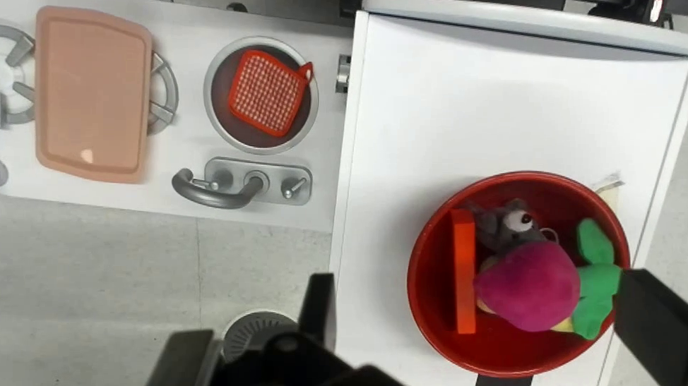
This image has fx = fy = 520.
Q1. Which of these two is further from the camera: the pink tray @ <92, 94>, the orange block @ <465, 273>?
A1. the pink tray

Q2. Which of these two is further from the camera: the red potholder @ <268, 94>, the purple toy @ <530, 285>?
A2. the red potholder

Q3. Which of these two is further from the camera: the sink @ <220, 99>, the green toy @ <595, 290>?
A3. the sink

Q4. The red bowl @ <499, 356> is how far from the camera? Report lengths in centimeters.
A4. approximately 40.7 cm

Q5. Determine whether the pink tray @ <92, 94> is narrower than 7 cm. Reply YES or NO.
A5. NO

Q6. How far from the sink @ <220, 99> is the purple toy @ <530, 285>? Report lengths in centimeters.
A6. approximately 59.7 cm

